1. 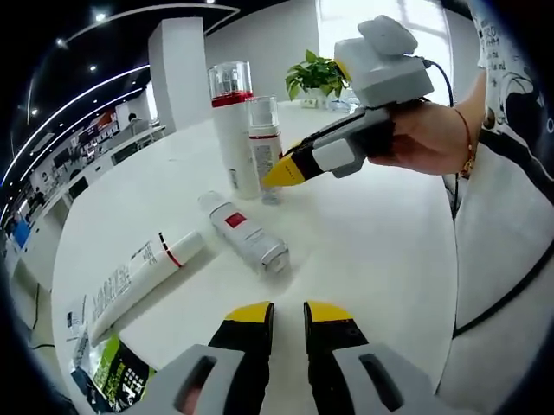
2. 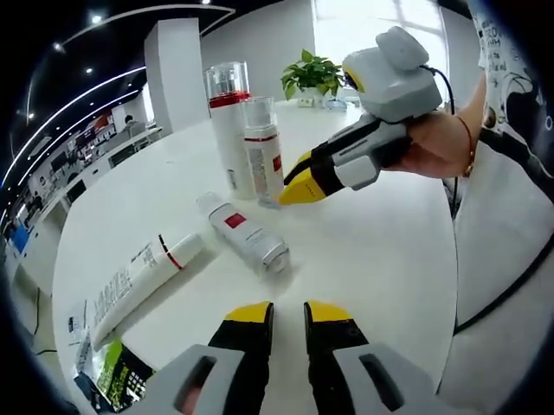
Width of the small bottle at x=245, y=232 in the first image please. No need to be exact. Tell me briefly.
About 3 centimetres, judging by the image.

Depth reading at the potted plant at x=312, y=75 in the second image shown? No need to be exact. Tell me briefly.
I'd say 77 centimetres.

